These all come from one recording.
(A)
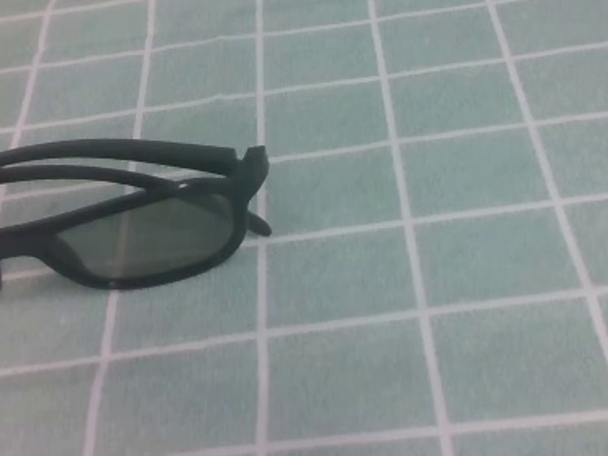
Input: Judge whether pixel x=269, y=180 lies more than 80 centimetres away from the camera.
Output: No
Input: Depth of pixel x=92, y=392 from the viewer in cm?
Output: 28.8 centimetres
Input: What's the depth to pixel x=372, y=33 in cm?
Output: 40.1 centimetres
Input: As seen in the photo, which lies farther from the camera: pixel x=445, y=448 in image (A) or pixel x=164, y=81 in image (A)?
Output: Pixel x=164, y=81 in image (A)
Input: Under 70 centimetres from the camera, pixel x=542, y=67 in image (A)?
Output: Yes
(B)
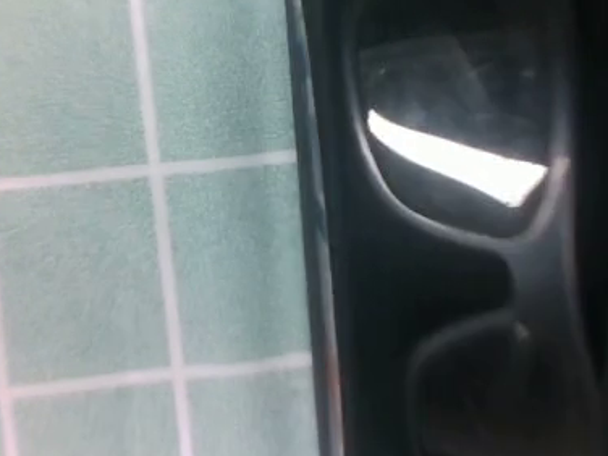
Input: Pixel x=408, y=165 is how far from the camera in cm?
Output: 18.6 centimetres
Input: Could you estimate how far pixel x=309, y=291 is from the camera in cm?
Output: 22.6 centimetres
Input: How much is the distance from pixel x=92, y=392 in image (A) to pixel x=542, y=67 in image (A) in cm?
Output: 20.2 centimetres
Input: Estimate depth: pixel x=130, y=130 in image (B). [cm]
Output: 21.8 centimetres
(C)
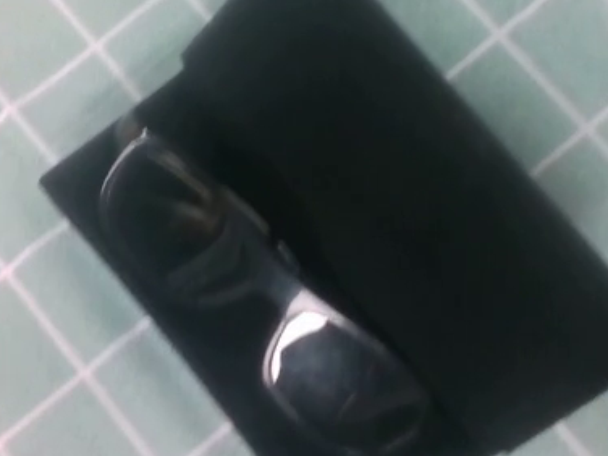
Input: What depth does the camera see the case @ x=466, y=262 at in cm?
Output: 29.9 centimetres
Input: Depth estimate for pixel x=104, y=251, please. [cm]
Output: 32.6 centimetres
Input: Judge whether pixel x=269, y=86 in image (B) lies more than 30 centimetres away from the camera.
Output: No
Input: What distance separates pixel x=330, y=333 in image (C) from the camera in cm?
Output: 31.7 centimetres
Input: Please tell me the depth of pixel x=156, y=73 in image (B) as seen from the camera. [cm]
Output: 21.6 centimetres
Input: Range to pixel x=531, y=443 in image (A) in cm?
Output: 25.4 centimetres
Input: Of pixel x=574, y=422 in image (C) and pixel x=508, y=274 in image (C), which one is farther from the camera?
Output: Pixel x=574, y=422 in image (C)
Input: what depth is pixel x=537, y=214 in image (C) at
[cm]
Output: 28.8 centimetres
